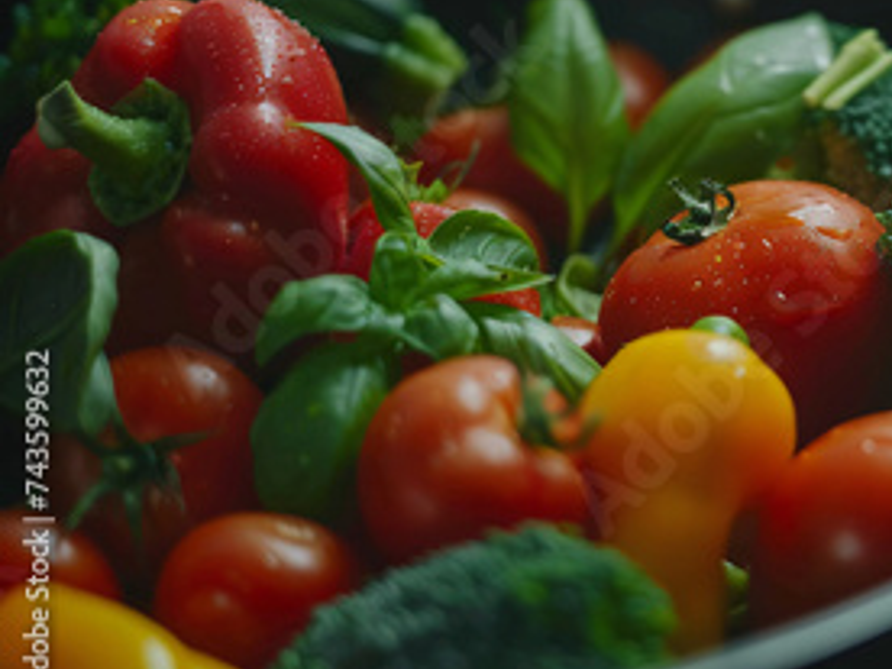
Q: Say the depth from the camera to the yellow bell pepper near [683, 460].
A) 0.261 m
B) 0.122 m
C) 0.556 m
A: C
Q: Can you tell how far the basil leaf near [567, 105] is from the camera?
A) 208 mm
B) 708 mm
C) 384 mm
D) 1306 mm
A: B
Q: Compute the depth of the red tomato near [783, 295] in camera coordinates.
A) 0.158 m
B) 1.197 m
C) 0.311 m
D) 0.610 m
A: D
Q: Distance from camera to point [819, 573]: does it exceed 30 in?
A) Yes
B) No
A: B
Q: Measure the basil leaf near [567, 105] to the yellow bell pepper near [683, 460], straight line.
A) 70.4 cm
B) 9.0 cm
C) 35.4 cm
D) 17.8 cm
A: D
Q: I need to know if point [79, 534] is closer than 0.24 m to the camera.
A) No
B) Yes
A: A
